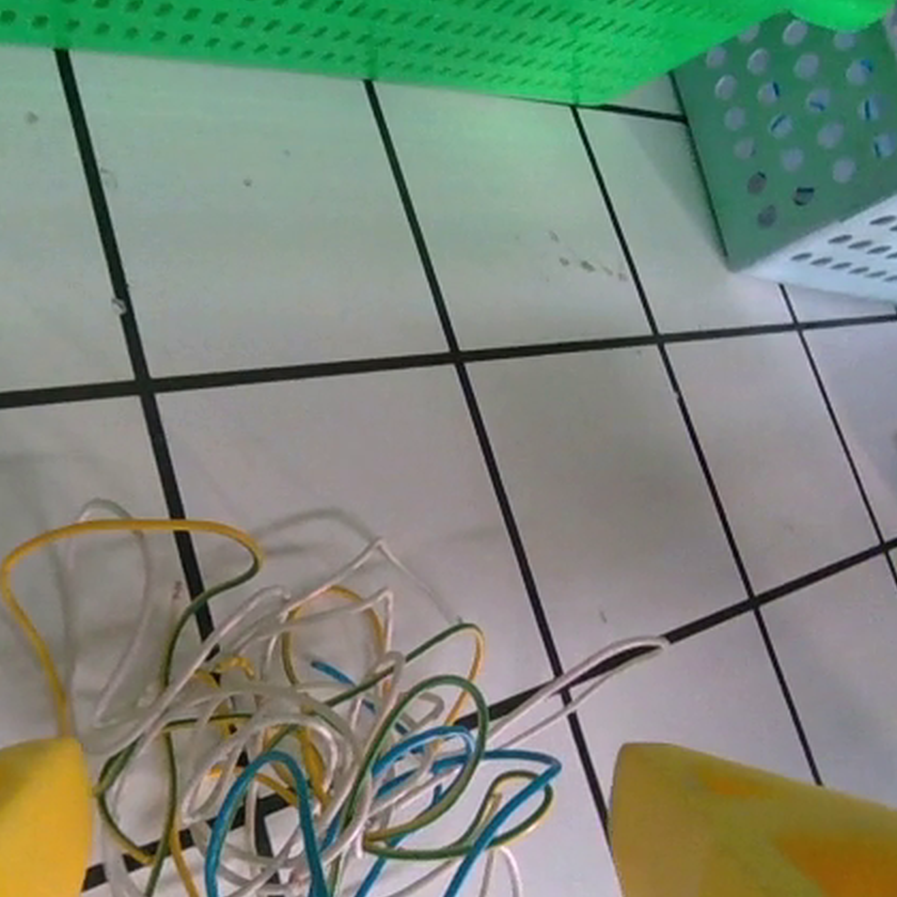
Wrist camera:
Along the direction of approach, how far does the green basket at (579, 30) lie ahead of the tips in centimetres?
21.5 cm
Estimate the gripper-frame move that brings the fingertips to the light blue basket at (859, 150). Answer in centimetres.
18.4 cm right; 4.3 cm up; 25.0 cm forward
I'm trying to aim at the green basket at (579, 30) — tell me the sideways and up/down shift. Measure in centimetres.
7.0 cm right; 8.0 cm up
